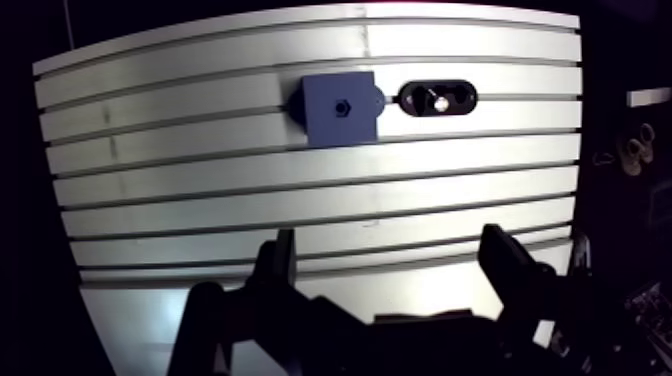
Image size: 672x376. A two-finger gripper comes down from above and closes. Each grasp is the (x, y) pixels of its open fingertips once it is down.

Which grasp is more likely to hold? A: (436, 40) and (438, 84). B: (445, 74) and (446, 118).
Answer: B

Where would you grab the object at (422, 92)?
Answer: [[438, 75], [441, 124]]

